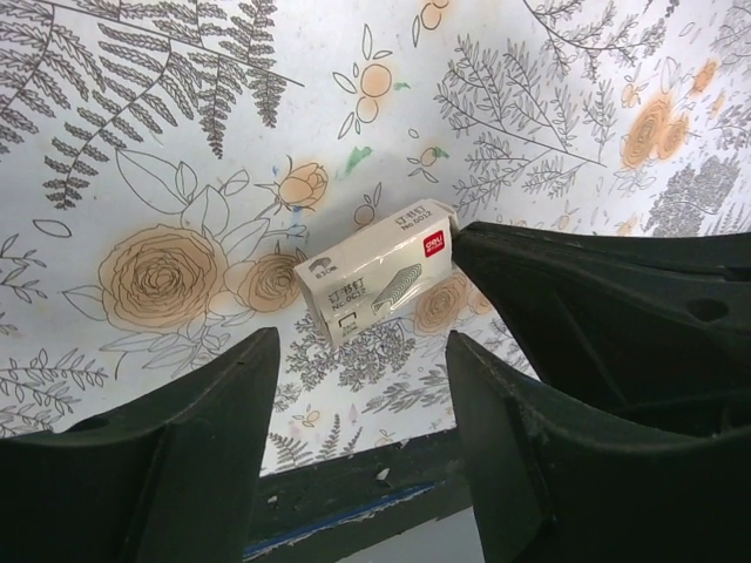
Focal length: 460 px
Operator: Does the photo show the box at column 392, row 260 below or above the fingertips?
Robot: Above.
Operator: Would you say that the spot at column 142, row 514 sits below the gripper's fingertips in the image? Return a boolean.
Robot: True.
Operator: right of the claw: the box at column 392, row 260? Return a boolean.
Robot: True
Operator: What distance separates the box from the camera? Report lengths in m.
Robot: Around 0.16 metres.
